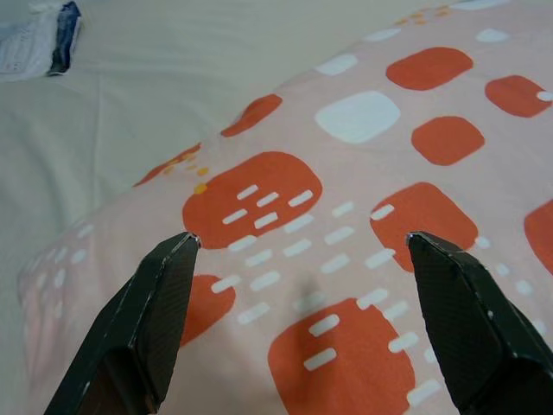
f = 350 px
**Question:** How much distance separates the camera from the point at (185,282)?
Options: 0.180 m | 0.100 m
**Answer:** 0.100 m

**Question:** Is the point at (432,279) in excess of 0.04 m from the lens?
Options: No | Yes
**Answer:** Yes

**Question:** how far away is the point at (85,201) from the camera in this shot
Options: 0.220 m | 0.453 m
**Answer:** 0.453 m

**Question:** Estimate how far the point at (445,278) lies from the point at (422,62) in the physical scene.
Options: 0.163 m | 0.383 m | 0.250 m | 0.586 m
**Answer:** 0.250 m

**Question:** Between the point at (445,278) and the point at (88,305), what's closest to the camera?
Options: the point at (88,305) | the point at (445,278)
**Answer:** the point at (445,278)

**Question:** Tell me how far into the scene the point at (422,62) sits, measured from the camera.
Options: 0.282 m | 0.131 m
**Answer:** 0.282 m

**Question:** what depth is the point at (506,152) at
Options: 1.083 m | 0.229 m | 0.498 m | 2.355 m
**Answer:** 0.229 m

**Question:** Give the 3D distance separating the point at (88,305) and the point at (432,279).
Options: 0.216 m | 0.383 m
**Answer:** 0.216 m

